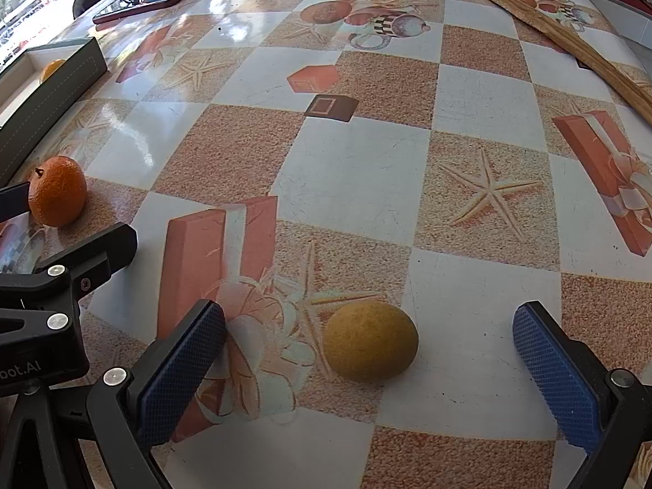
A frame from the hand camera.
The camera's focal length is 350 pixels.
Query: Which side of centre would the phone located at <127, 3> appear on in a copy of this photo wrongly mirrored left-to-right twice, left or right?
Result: left
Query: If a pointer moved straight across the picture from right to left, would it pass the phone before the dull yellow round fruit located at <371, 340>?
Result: no
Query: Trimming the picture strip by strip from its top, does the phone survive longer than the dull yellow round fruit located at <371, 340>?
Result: no
